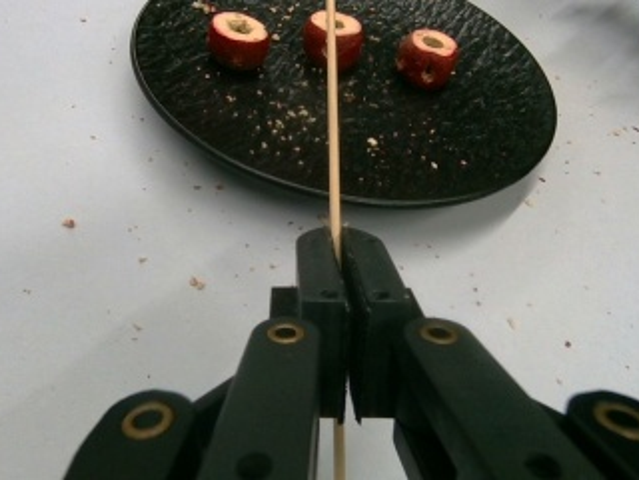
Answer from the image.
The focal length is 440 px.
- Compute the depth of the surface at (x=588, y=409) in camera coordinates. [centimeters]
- about 6.1 centimeters
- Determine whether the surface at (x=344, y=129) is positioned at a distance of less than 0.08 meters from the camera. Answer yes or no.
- no
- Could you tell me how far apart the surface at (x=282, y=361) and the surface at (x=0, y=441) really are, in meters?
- about 0.102 meters
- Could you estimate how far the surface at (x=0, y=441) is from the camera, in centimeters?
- about 11.2 centimeters
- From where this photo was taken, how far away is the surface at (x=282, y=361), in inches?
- about 2.6 inches
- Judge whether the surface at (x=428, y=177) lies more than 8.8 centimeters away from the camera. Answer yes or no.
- yes
